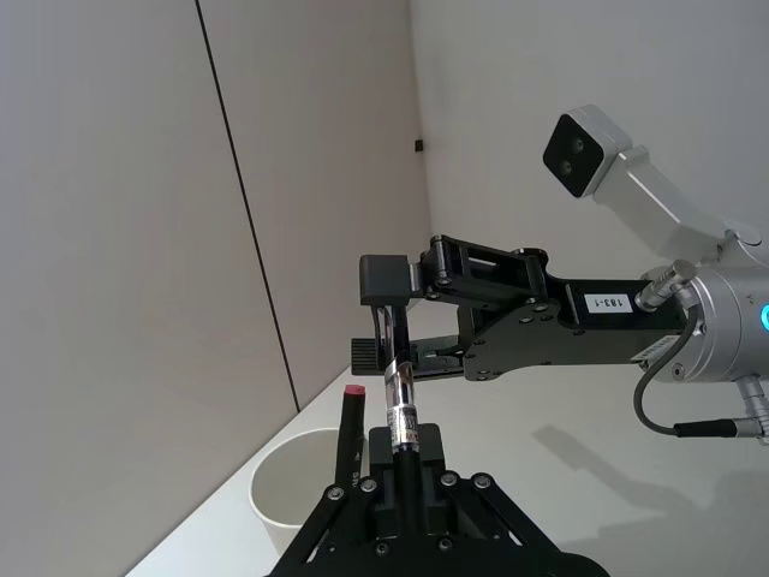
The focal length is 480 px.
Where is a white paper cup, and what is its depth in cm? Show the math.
Position in the image: (292, 475)
Opposite edges: (262, 520), (326, 429)
Apparent size = √((326 − 262)² + (520 − 429)²) = 111 px
Actual size ≈ 7.5 cm
Depth = focal length × actual size ÷ apparent size = 480 × 7.5 ÷ 111 = 32.4 cm
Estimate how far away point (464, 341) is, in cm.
22.4
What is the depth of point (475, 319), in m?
0.202
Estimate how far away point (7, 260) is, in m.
0.301
